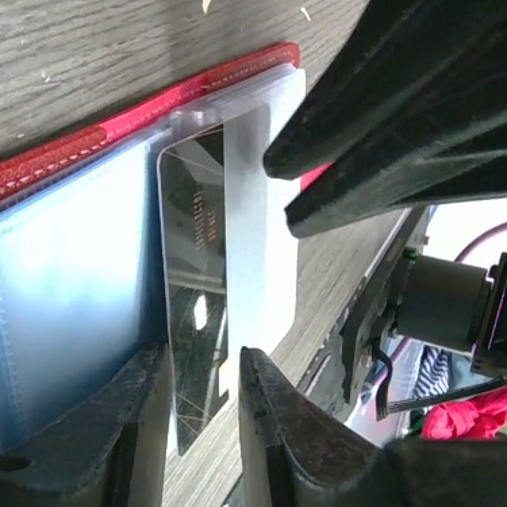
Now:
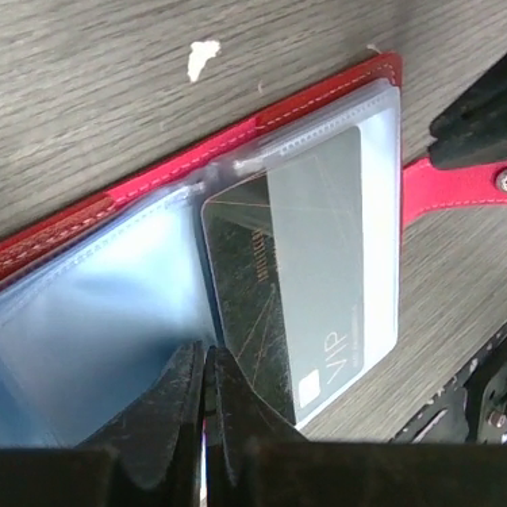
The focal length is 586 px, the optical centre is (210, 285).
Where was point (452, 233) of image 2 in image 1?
hidden
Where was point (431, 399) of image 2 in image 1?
[323, 344]
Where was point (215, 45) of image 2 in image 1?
out of view
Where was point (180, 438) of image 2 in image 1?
on the gripper
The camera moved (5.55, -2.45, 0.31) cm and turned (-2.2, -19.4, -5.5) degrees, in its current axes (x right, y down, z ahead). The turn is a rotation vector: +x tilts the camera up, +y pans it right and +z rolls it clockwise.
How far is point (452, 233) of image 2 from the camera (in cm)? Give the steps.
Same point in image 1: hidden, so can't triangulate
Depth ≈ 23.8 cm
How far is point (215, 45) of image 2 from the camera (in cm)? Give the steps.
Same point in image 1: out of view, so can't triangulate
Depth ≈ 12.8 cm
